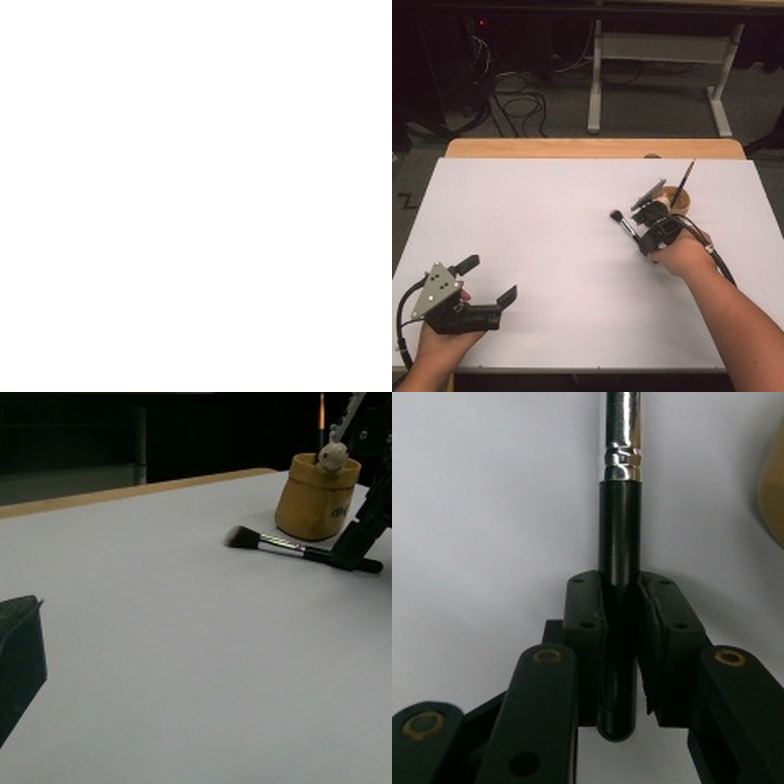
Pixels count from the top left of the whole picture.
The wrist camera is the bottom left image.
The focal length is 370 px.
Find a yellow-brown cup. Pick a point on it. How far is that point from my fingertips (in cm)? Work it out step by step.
Where the fingertips would meet: pixel (216, 616), depth ≈ 11.4 cm
Yellow-brown cup: pixel (318, 494), depth ≈ 38.1 cm
Ahead = object depth - fingertip depth = 38.1 - 11.4 = 26.7 cm
Right of the fingertips ≈ 12.8 cm
Down from the fingertips ≈ -10.9 cm
Total distance = √(ahead² + right² + down²) = √(26.7² + 12.8² + (-10.9)²) = 31.6 cm
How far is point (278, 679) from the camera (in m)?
0.228
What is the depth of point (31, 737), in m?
0.182
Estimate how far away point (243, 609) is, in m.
0.289
